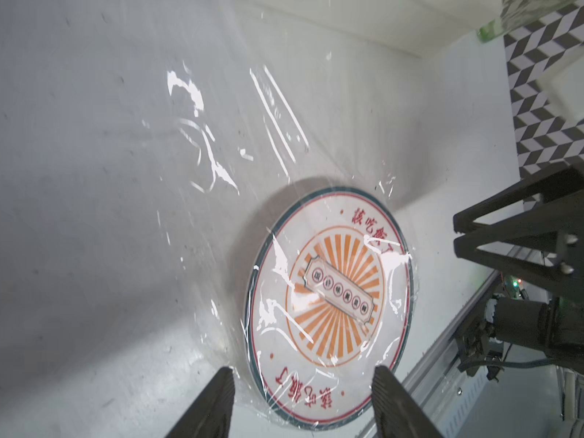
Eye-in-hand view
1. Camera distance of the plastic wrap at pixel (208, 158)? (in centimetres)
16.3 centimetres.
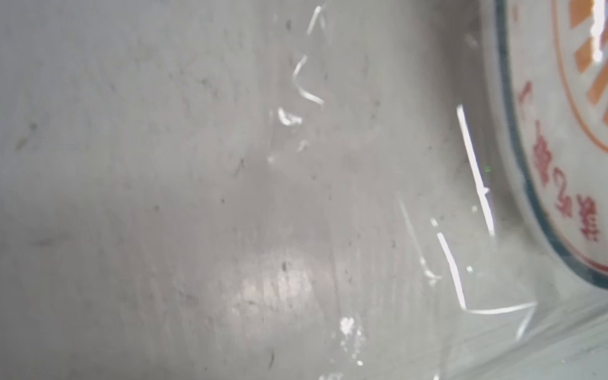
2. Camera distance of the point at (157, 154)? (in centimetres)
6.8 centimetres.
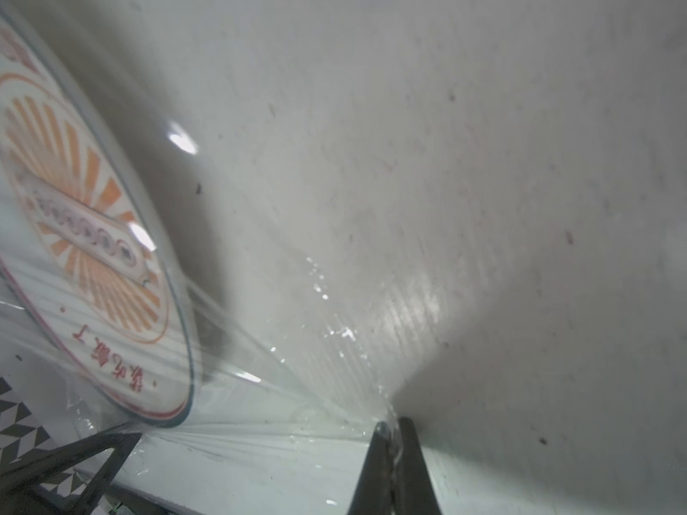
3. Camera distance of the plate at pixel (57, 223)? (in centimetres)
14.3 centimetres.
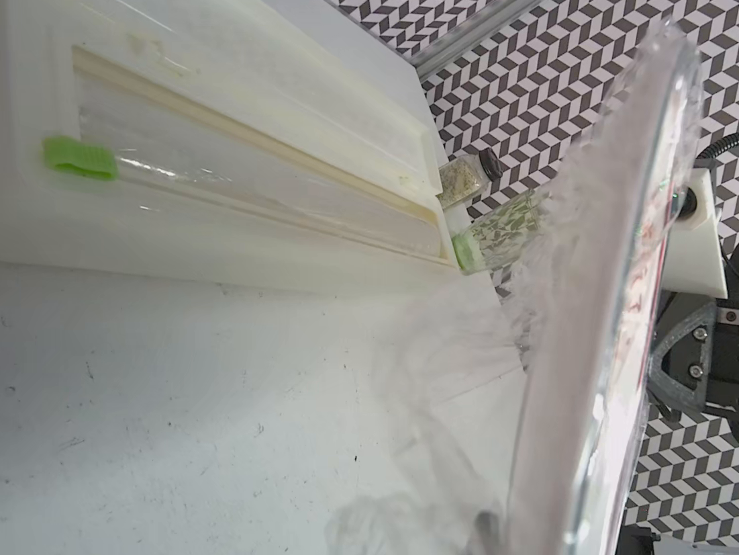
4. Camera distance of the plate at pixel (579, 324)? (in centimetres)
7.5 centimetres.
